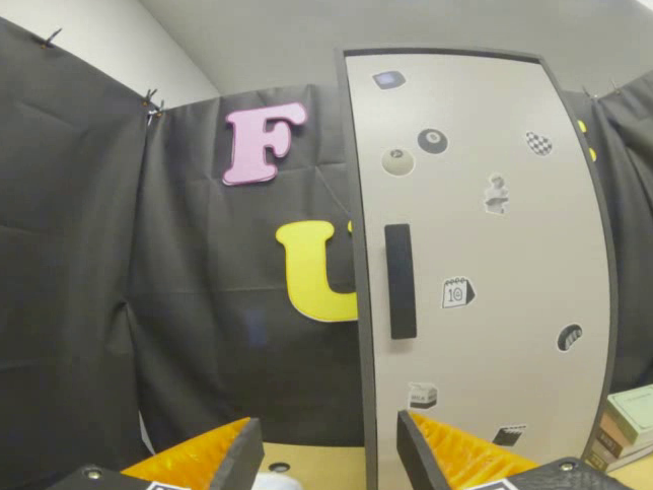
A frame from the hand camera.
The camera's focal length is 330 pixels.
range to the tall pale cabinet near <494, 221>:
401 millimeters
the point at <567, 330> depth estimate:
355 millimeters
range the dark vertical handle near <400, 280> to the point at <179, 214>:
844 millimeters
depth separation the point at <482, 176> to the point at <224, 235>:
538 millimeters
